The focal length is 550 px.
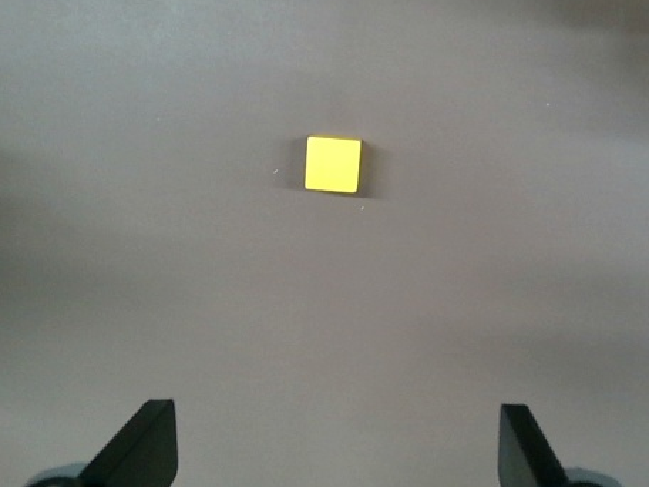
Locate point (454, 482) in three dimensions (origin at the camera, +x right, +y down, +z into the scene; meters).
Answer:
(0.150, 0.274, 0.632)

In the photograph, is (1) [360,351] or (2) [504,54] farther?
(1) [360,351]

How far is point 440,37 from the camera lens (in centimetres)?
52.2

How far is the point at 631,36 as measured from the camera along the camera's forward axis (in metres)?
0.498

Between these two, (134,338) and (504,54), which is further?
(134,338)

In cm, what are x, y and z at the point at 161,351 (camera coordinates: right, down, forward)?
(-17.8, 11.8, 63.5)

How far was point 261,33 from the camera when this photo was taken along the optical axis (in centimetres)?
54.2

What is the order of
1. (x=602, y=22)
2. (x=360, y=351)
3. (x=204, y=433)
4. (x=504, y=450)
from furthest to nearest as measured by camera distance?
1. (x=204, y=433)
2. (x=360, y=351)
3. (x=602, y=22)
4. (x=504, y=450)

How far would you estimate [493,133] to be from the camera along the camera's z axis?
537 millimetres

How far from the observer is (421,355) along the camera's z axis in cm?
60.1

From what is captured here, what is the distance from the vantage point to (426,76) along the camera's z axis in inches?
20.94

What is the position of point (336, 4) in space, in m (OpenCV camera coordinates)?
(0.012, -0.232, 0.527)

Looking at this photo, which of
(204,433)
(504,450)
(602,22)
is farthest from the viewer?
(204,433)

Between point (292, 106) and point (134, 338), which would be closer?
point (292, 106)

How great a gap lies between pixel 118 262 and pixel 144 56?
219mm

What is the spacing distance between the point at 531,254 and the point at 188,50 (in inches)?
16.00

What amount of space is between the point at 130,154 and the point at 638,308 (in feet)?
1.834

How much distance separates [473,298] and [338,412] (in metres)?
0.199

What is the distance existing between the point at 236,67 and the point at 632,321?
49.1 cm

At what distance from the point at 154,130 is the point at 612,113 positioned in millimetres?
464

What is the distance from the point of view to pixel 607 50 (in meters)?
0.504

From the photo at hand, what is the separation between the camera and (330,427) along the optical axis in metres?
0.634

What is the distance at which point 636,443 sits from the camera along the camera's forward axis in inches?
23.39
